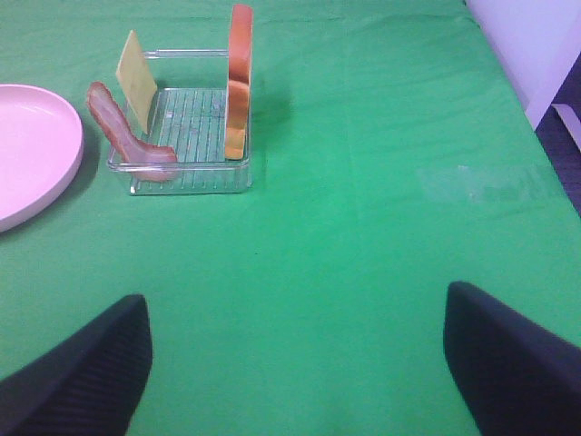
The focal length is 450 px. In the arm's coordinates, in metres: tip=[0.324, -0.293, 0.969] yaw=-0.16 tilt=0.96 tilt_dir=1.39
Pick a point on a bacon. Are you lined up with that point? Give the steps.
Bacon: pixel (133, 150)
Spot straight below the gripper: below the picture
Offset right in the picture ~ -0.140 m
Offset up in the picture ~ 0.254 m
Picture right, in the arm's axes = (cos(yaw), sin(yaw)) = (cos(-0.16), sin(-0.16)) = (0.987, -0.159)
Picture up, in the arm's axes = (-sin(yaw), cos(yaw)) = (0.159, 0.987)
Move = offset right * picture right + offset up * picture up = -0.140 * (0.987, -0.159) + 0.254 * (0.159, 0.987) = (-0.098, 0.273) m
New position = tip + move = (0.324, -0.293) + (-0.098, 0.273) = (0.226, -0.020) m
Length of the move = sqrt((-0.098)**2 + 0.273**2) = 0.290 m
Lined up (within 0.02 m)? 0.290 >= 0.02, so no
